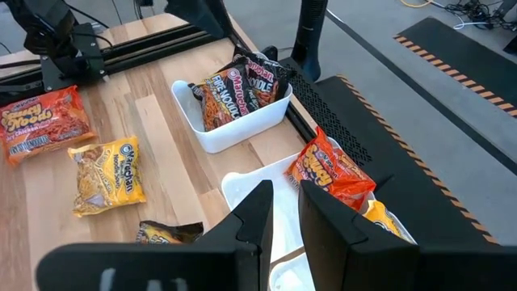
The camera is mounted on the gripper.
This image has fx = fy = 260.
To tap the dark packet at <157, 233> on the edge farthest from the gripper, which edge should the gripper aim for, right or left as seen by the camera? left
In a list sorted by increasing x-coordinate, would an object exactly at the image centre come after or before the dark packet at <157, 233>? after
